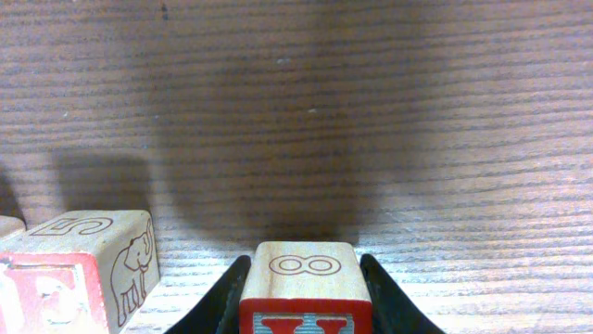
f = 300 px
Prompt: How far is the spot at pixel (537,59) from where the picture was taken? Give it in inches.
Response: approximately 3.7 inches

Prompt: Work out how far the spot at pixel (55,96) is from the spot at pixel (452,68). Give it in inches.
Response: approximately 5.0 inches

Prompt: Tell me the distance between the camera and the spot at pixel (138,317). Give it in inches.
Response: approximately 4.5 inches

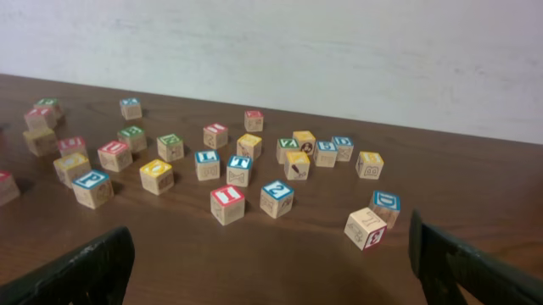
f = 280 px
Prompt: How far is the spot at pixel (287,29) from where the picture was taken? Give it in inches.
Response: approximately 21.2 inches

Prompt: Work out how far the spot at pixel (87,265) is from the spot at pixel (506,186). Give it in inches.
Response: approximately 22.4 inches

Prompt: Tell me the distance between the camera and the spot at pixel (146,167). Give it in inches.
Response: approximately 13.8 inches

